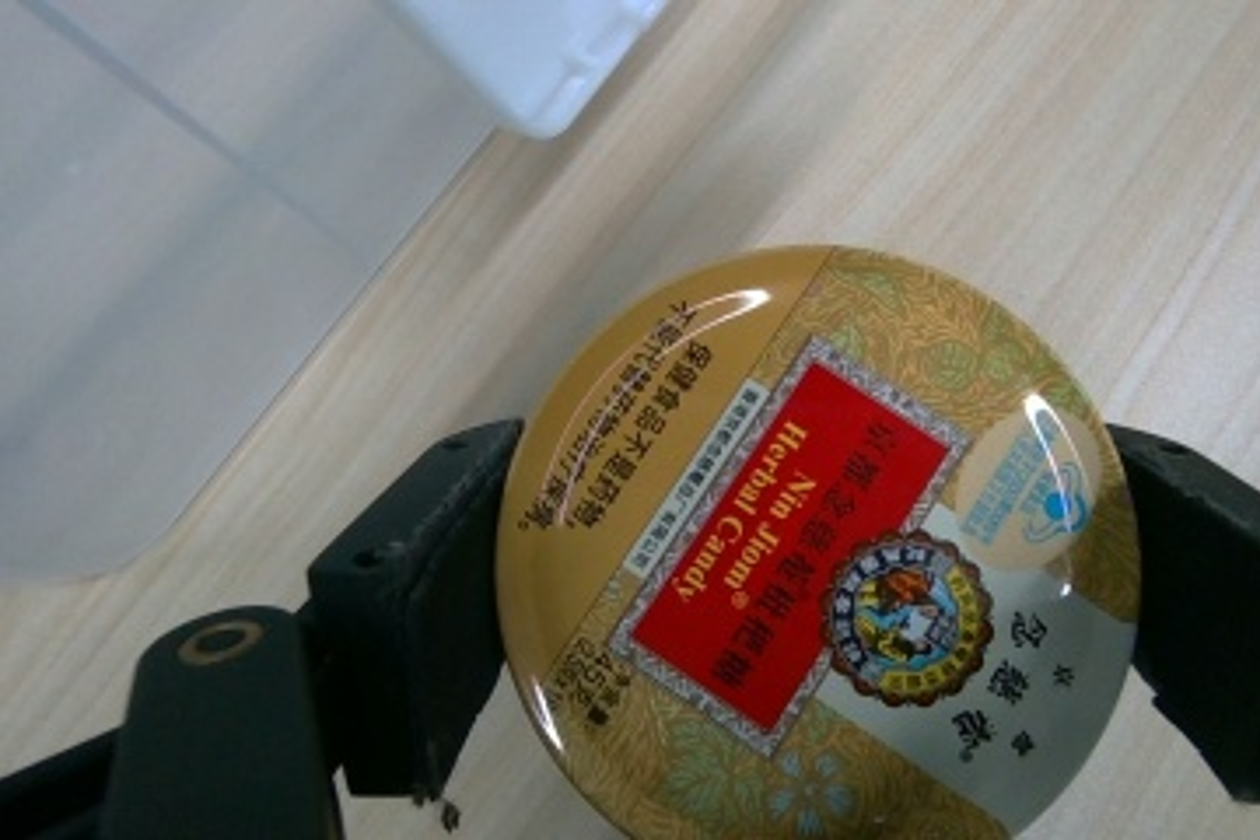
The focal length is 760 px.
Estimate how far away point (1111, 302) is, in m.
0.164
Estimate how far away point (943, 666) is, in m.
0.076
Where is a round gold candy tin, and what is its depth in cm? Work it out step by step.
Pixel: (820, 530)
Endpoints: (502, 542), (1135, 542)
Apparent size = 1135 - 502 = 633 px
Actual size ~ 6.6 cm
Depth = focal length * actual size / apparent size = 760 * 6.6 / 633 = 7.9 cm
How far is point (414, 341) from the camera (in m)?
0.162
